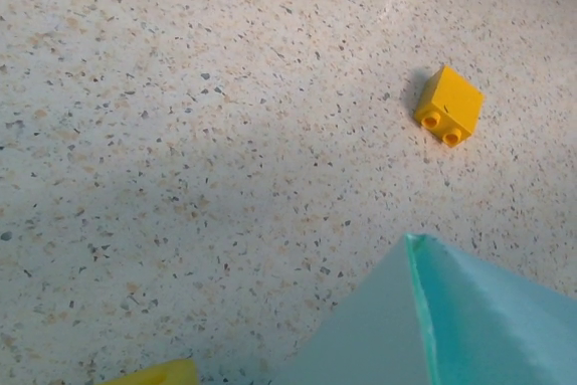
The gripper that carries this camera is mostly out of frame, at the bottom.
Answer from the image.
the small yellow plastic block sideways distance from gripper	right by 10.6 cm
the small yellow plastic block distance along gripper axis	16.5 cm
